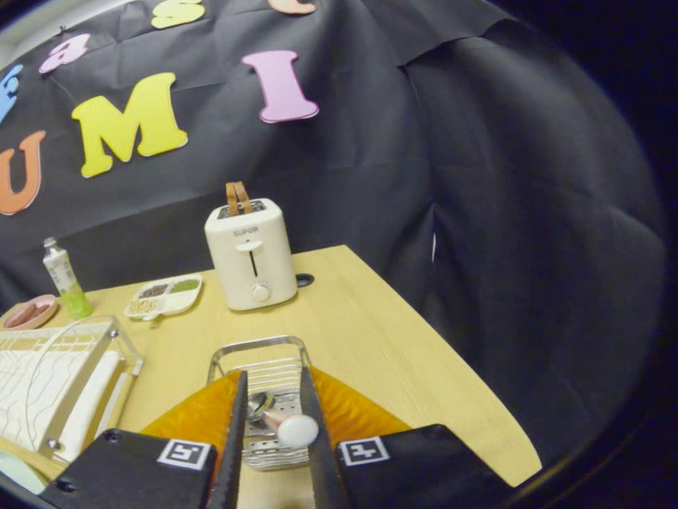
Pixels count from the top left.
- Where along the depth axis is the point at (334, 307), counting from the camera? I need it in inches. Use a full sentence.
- In this image, the depth of the point at (334, 307) is roughly 15.1 inches.
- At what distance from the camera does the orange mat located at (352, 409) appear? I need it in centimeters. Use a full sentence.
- Seen from the camera, the orange mat located at (352, 409) lies at a depth of 9.5 centimeters.
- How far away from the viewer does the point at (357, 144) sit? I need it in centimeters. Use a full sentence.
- Looking through the camera, the point at (357, 144) is about 70.1 centimeters away.
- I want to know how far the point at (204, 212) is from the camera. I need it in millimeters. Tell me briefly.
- The point at (204, 212) sits 626 millimeters from the camera.
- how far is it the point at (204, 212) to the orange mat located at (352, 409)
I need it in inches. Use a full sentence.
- The actual distance between the point at (204, 212) and the orange mat located at (352, 409) is close to 26.3 inches.
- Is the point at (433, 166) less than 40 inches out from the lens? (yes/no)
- yes
